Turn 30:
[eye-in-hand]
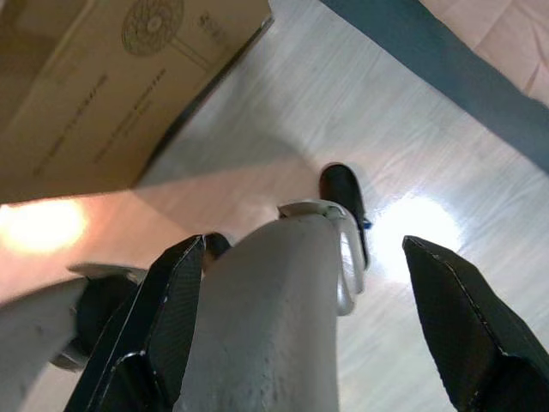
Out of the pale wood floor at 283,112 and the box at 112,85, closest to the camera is the box.
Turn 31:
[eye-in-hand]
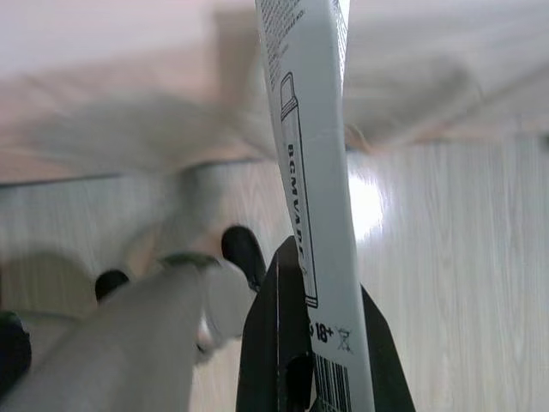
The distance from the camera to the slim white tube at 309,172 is 6.2 cm.
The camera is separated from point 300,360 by 6.5 cm.
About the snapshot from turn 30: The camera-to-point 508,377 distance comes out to 6.8 cm.
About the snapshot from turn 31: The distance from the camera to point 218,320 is 30.3 cm.
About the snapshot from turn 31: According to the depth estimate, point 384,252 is 64.1 cm from the camera.
